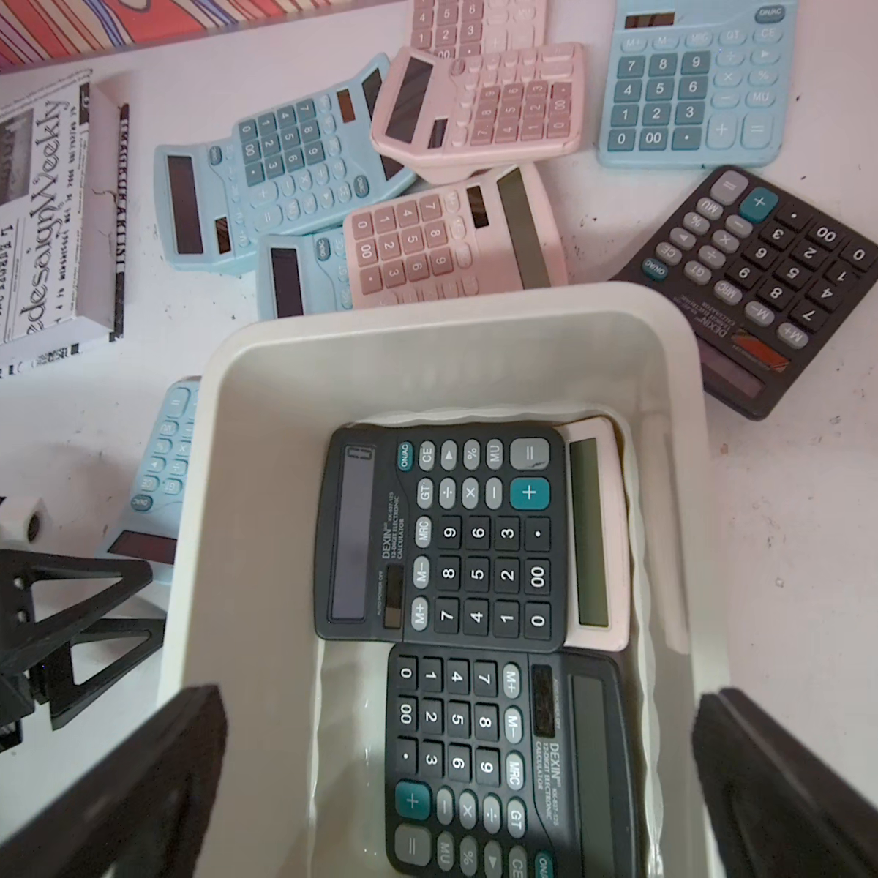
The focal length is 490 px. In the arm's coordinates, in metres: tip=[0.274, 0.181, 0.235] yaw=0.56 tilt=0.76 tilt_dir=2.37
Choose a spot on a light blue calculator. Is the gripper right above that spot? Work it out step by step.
Light blue calculator: at (164, 456)
Spot straight below the gripper: (544, 631)
Gap right in the picture ≈ -0.292 m
Gap up in the picture ≈ 0.110 m
Picture right, in the arm's axes = (cos(yaw), sin(yaw)) = (cos(0.56), sin(0.56)) = (0.847, 0.531)
Picture up, in the arm's axes = (-sin(yaw), cos(yaw)) = (-0.531, 0.847)
Move = gap right × picture right + gap up × picture up = -0.292 × (0.847, 0.531) + 0.110 × (-0.531, 0.847) = (-0.306, -0.062) m
Goal = tip + move = (0.274, 0.181) + (-0.306, -0.062) = (-0.032, 0.119) m
Length of the move = √((-0.306)² + (-0.062)²) = 0.312 m
Lined up (within 0.02 m)? 0.312 ≥ 0.02, so no
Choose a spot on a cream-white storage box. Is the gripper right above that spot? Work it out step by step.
Cream-white storage box: at (452, 359)
Spot straight below the gripper: (544, 631)
Gap right in the picture ≈ -0.036 m
Gap up in the picture ≈ 0.120 m
Picture right, in the arm's axes = (cos(yaw), sin(yaw)) = (cos(0.56), sin(0.56)) = (0.847, 0.531)
Picture up, in the arm's axes = (-sin(yaw), cos(yaw)) = (-0.531, 0.847)
Move = gap right × picture right + gap up × picture up = -0.036 × (0.847, 0.531) + 0.120 × (-0.531, 0.847) = (-0.094, 0.083) m
Goal = tip + move = (0.274, 0.181) + (-0.094, 0.083) = (0.180, 0.264) m
Length of the move = √((-0.094)² + 0.083²) = 0.125 m
Lined up (within 0.02 m)? 0.125 ≥ 0.02, so no
